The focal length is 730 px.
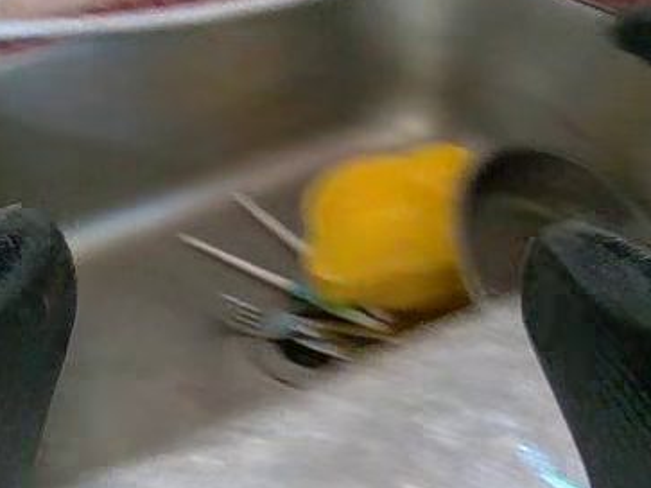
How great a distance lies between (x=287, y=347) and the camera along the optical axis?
1.400 ft

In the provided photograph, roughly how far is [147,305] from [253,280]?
6.9 cm

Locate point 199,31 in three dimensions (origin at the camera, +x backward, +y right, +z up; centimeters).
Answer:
(-44.1, -7.8, 13.2)

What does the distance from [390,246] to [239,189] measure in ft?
0.443

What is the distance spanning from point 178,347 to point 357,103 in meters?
0.231

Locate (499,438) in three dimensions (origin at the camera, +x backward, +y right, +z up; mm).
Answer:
(-154, 36, -40)

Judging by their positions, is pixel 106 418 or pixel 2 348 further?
pixel 106 418

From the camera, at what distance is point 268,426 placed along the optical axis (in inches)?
5.77

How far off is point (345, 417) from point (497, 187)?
323 millimetres

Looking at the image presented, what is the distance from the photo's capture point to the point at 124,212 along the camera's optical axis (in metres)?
0.475

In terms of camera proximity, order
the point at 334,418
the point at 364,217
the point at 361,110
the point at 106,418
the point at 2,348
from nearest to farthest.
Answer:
the point at 2,348
the point at 334,418
the point at 106,418
the point at 364,217
the point at 361,110

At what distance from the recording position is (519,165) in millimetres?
456

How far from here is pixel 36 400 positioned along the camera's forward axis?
0.084m

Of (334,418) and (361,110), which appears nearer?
(334,418)

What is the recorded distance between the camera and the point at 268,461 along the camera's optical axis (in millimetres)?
141

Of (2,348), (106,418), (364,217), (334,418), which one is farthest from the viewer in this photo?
(364,217)

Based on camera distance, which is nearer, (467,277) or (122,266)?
(467,277)

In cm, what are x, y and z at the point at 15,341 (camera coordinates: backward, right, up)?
(-7.6, -3.4, -1.1)

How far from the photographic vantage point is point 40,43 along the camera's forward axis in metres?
0.395

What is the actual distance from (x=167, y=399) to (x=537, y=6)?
0.334 meters

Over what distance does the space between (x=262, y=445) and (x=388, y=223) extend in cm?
30.5

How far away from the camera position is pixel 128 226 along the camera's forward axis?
47.6cm

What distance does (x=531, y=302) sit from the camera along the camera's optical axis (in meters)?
0.106
